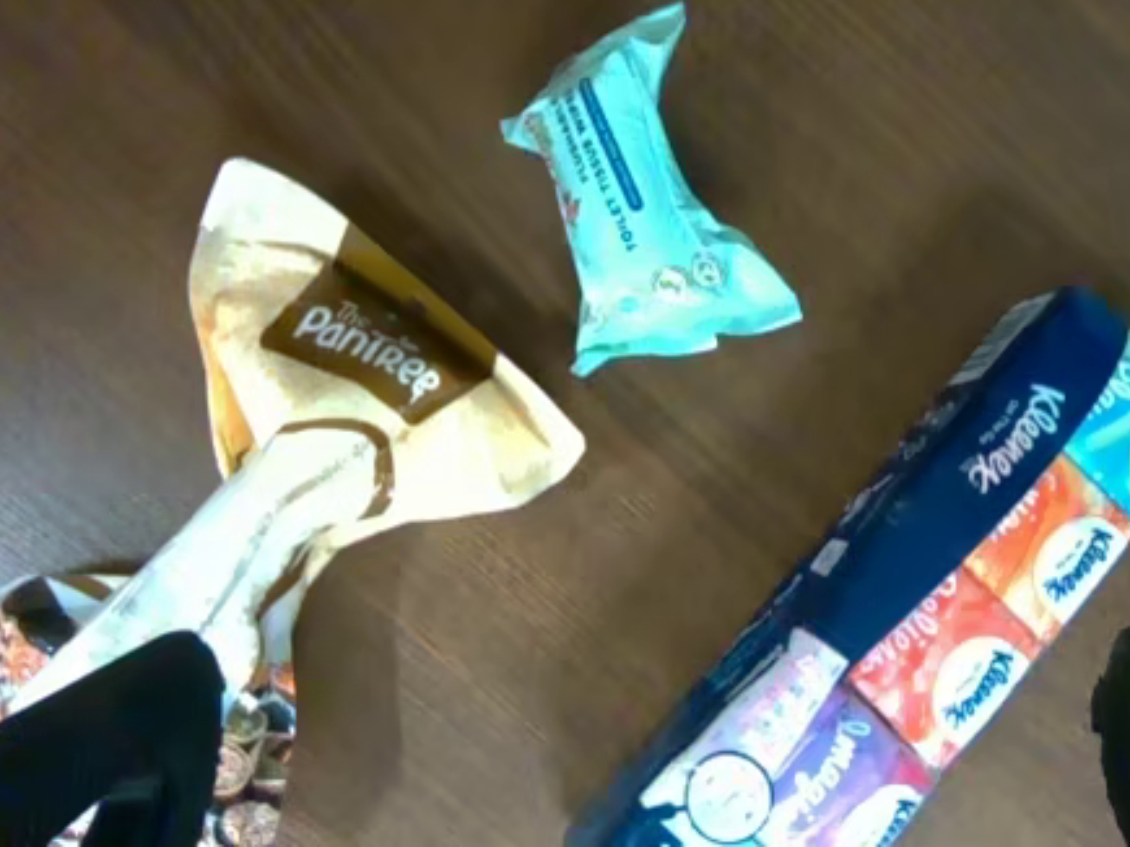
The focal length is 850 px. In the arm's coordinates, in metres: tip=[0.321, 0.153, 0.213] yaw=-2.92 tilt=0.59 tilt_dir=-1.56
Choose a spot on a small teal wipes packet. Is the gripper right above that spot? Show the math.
Small teal wipes packet: pixel (681, 287)
Going straight down, the gripper lands at: (609, 541)
Error right in the picture ≈ 0.021 m
Error up in the picture ≈ 0.087 m
Picture right, in the arm's axes = (cos(yaw), sin(yaw)) = (cos(-2.92), sin(-2.92)) = (-0.976, -0.220)
Picture up, in the arm's axes = (-sin(yaw), cos(yaw)) = (0.220, -0.976)
Move = error right × picture right + error up × picture up = 0.021 × (-0.976, -0.220) + 0.087 × (0.220, -0.976) = (-0.001, -0.090) m
New position = tip + move = (0.321, 0.153) + (-0.001, -0.090) = (0.320, 0.063) m
Distance to move = √((-0.001)² + (-0.090)²) = 0.090 m
Lined up (within 0.02 m)? 0.090 ≥ 0.02, so no
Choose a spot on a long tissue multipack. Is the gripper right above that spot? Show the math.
Long tissue multipack: pixel (861, 682)
Going straight down, the gripper lands at: (609, 541)
Error right in the picture ≈ 0.077 m
Error up in the picture ≈ -0.040 m
Picture right, in the arm's axes = (cos(yaw), sin(yaw)) = (cos(-2.92), sin(-2.92)) = (-0.976, -0.220)
Picture up, in the arm's axes = (-sin(yaw), cos(yaw)) = (0.220, -0.976)
Move = error right × picture right + error up × picture up = 0.077 × (-0.976, -0.220) + (-0.040) × (0.220, -0.976) = (-0.084, 0.022) m
New position = tip + move = (0.321, 0.153) + (-0.084, 0.022) = (0.237, 0.175) m
Distance to move = √((-0.084)² + 0.022²) = 0.087 m
Lined up (within 0.02 m)? 0.087 ≥ 0.02, so no
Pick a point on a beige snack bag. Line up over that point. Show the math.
Beige snack bag: pixel (388, 429)
Going straight down, the gripper lands at: (609, 541)
Error right in the picture ≈ -0.073 m
Error up in the picture ≈ 0.038 m
Picture right, in the arm's axes = (cos(yaw), sin(yaw)) = (cos(-2.92), sin(-2.92)) = (-0.976, -0.220)
Picture up, in the arm's axes = (-sin(yaw), cos(yaw)) = (0.220, -0.976)
Move = error right × picture right + error up × picture up = -0.073 × (-0.976, -0.220) + 0.038 × (0.220, -0.976) = (0.080, -0.021) m
New position = tip + move = (0.321, 0.153) + (0.080, -0.021) = (0.401, 0.132) m
Distance to move = √(0.080² + (-0.021)²) = 0.083 m
Lined up to begin with (within 0.02 m)? 0.083 ≥ 0.02, so no
